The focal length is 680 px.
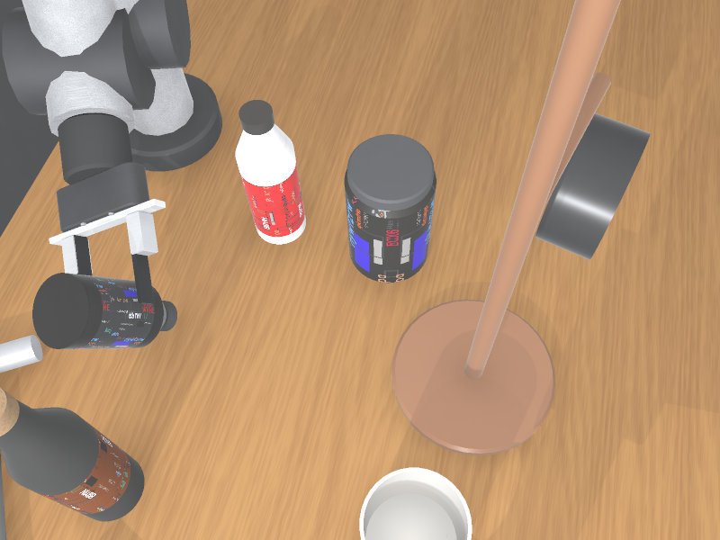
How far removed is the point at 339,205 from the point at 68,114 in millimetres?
290

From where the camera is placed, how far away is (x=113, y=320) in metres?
0.567

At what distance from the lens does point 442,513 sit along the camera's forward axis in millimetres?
595

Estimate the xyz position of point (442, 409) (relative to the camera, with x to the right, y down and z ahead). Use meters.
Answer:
(0.076, 0.129, 0.631)

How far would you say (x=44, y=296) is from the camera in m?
0.563

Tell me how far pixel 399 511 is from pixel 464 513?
9.3 cm

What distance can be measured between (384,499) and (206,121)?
46.1cm

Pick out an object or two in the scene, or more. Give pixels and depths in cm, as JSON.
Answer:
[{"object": "jar", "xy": [390, 206], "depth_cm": 59.1}, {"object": "bottle", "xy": [97, 313], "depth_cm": 55.1}]

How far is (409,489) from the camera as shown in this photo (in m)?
0.588

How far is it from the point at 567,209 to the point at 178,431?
1.324 feet

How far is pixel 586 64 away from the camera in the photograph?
299mm

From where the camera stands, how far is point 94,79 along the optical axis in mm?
621

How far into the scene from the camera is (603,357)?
2.187ft

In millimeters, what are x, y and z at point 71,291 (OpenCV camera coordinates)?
(-234, 17, 551)

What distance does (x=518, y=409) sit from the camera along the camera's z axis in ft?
2.063

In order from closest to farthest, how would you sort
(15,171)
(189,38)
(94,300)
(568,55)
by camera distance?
1. (568,55)
2. (94,300)
3. (189,38)
4. (15,171)

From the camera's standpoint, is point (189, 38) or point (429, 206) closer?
point (429, 206)

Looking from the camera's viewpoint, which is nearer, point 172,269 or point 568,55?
point 568,55
